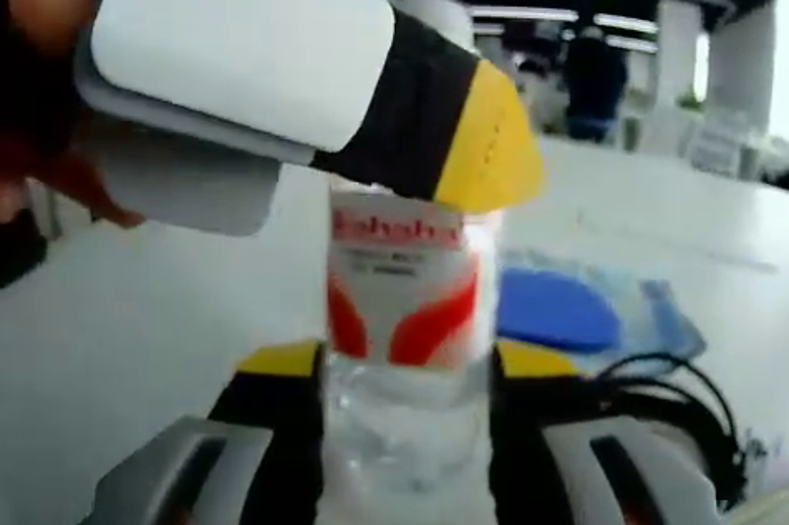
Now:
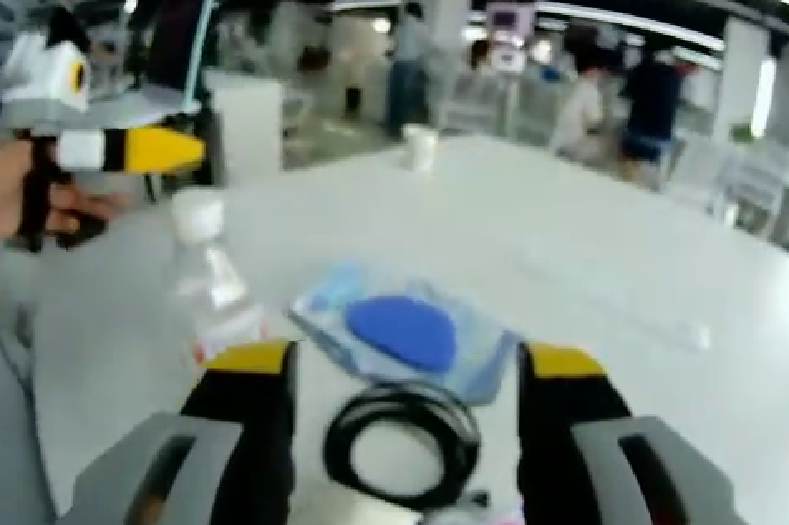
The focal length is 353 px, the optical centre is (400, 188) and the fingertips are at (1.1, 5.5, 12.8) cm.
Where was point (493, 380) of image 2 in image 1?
[684, 328]
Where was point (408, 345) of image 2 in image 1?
[569, 325]
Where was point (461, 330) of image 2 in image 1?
[607, 294]
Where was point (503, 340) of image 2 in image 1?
[647, 291]
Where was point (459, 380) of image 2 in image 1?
[645, 341]
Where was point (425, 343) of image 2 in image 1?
[584, 317]
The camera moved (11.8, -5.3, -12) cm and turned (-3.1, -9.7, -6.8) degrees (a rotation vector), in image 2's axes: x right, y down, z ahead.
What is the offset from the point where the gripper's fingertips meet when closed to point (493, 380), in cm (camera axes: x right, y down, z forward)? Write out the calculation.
Match in image 1: (684, 328)
Lens distortion: too large to triangulate
Estimated depth ≈ 25.0 cm
Right of the camera ≈ 7.5 cm
Down from the camera ≈ 15.7 cm
Offset = (right, down, depth) - fingertips = (7.5, 15.7, 25.0) - (1.1, 5.5, 12.8) = (6.4, 10.2, 12.2) cm
Between the fingers? no
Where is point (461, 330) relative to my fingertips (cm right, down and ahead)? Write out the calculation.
Match in image 1: (607, 294)
Lens distortion: too large to triangulate
Estimated depth ≈ 31.7 cm
Right of the camera ≈ 5.8 cm
Down from the camera ≈ 13.7 cm
Offset = (right, down, depth) - fingertips = (5.8, 13.7, 31.7) - (1.1, 5.5, 12.8) = (4.7, 8.2, 18.9) cm
Between the fingers? no
